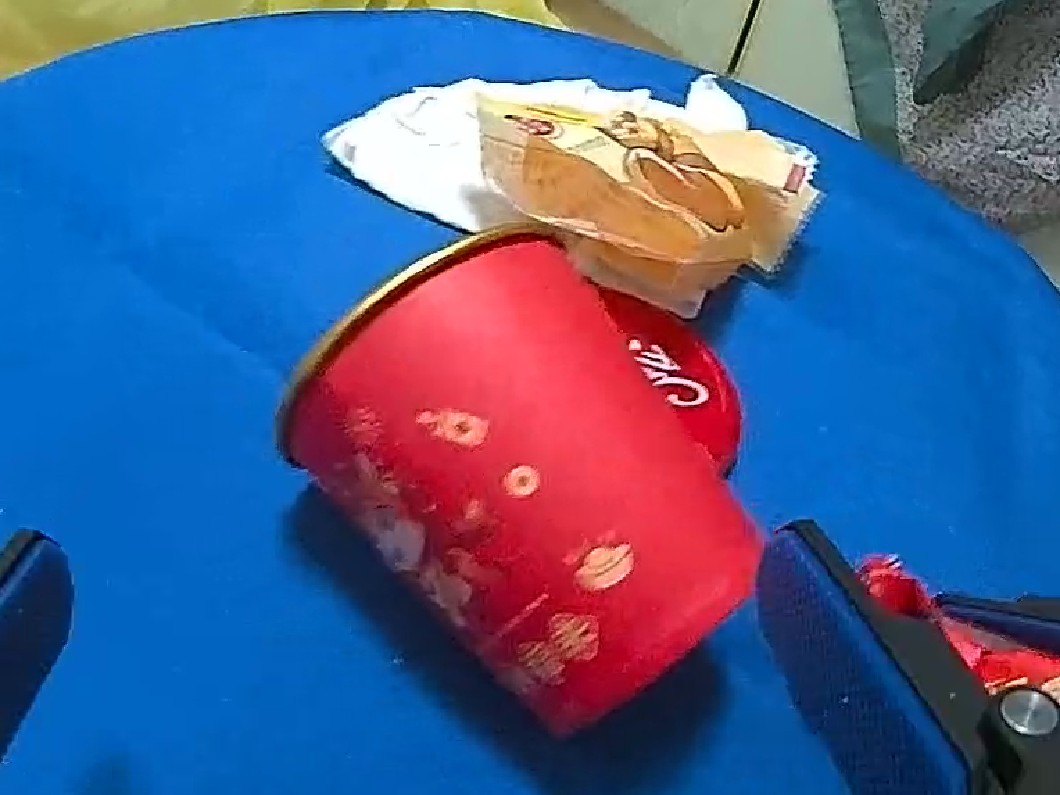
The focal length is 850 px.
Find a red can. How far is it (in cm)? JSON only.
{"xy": [475, 412], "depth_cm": 13.5}
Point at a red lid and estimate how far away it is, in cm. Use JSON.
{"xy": [668, 350], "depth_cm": 22.3}
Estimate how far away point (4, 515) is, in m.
0.162
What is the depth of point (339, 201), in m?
0.257
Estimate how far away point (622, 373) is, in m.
0.144
